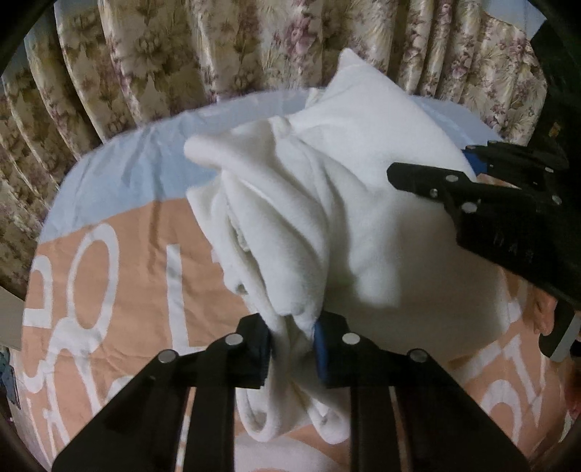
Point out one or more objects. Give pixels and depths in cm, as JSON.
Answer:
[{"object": "peach-and-blue printed bedsheet", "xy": [120, 275], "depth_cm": 17.6}, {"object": "small white fleecy knit garment", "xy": [327, 218], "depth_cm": 11.7}]

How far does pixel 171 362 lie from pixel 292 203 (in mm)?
88

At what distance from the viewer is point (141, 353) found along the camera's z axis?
138 mm

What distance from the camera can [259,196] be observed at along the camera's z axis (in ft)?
0.367

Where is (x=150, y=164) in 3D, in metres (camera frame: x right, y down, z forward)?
(-0.200, -0.106, 0.262)

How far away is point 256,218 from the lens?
10.6 cm

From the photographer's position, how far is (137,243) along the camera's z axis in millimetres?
196

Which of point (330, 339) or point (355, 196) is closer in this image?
point (330, 339)

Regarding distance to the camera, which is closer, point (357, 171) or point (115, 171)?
point (357, 171)

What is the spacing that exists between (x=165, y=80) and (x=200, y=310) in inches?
23.59

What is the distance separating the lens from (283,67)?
1.531ft

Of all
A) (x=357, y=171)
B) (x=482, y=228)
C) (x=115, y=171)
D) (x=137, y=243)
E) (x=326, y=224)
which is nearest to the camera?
(x=482, y=228)

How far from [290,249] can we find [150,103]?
587 mm

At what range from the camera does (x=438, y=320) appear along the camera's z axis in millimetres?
109

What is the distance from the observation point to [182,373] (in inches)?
2.43

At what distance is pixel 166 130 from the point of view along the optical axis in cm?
30.9

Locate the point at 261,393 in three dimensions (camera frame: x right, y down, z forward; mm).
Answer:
(-16, 84, 100)

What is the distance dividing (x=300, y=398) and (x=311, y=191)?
11.6 cm
